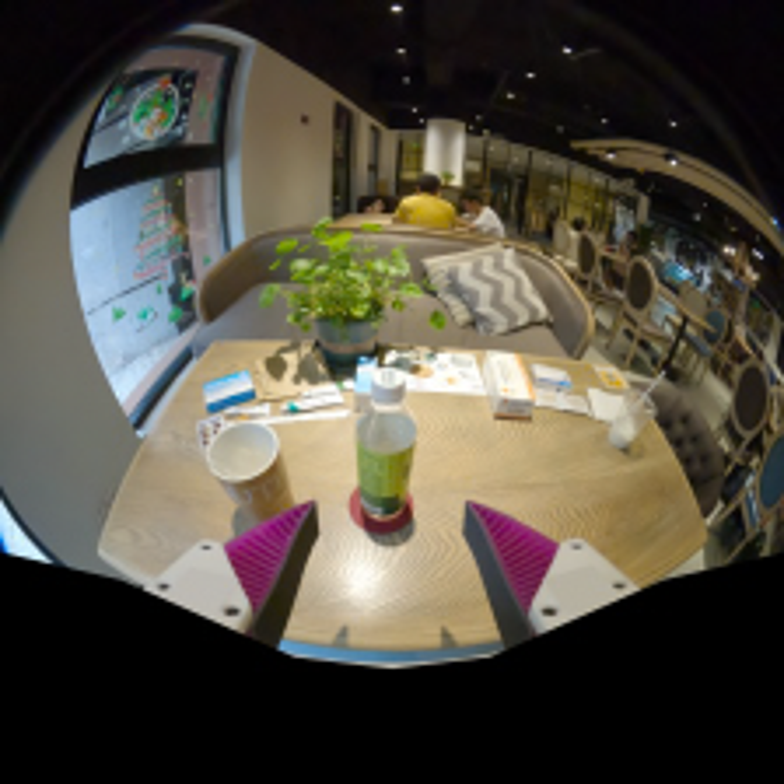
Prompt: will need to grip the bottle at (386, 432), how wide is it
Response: 5.5 cm

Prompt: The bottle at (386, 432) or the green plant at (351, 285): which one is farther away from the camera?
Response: the green plant

